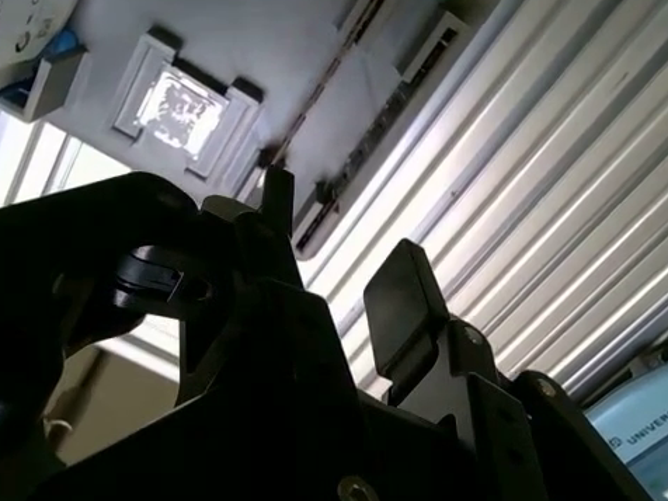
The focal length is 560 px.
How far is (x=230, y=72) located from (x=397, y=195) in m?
0.114

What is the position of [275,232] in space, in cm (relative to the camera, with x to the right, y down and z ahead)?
(-1.3, -0.4, 12.0)

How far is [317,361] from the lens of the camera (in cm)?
8.2

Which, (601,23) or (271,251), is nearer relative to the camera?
(271,251)

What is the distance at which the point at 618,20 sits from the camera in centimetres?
27.4

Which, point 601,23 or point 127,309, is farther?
point 601,23

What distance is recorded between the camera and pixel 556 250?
337 mm

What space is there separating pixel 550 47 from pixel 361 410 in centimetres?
26.1

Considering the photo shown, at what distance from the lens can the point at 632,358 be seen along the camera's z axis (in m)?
0.378

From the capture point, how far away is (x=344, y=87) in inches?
11.08

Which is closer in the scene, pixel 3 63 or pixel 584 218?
pixel 3 63

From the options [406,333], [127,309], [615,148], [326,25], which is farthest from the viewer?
[615,148]

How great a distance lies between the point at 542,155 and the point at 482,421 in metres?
0.252

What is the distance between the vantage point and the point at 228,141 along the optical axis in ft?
0.942

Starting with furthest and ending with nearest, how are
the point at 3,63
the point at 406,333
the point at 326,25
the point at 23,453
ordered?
the point at 326,25 → the point at 3,63 → the point at 406,333 → the point at 23,453

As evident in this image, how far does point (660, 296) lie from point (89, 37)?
36.4 centimetres

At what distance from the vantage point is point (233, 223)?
11.7 cm

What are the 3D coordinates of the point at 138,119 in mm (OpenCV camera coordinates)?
(-100, -67, 280)

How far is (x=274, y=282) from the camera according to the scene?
0.097 meters

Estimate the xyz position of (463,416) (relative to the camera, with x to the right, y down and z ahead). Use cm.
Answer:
(2.1, 2.7, 9.1)

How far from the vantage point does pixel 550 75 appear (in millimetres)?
287

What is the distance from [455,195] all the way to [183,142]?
6.05 inches

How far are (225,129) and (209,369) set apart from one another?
8.15 inches
